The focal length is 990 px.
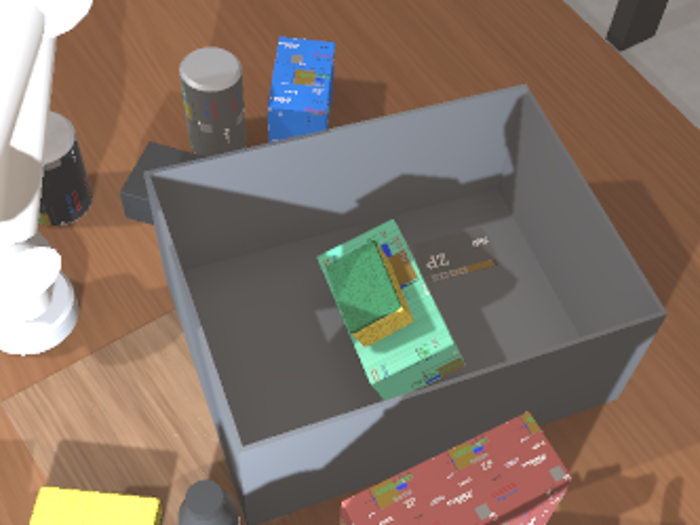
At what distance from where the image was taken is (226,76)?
1081mm

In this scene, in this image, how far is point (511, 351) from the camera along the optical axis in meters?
1.04

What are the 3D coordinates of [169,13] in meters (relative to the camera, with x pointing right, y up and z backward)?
(-0.231, 0.320, -1.309)

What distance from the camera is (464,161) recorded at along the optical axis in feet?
3.60

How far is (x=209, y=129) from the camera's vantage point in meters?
1.12

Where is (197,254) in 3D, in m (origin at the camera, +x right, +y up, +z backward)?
(-0.161, 0.009, -1.062)

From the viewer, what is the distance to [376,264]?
0.95 m

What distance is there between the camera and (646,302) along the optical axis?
89.7 cm

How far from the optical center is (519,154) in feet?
3.54

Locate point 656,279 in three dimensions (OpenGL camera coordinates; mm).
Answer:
(351, -19, -1105)

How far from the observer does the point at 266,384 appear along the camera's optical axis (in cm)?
100.4

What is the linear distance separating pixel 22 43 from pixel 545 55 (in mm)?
763

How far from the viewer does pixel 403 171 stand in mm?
1073
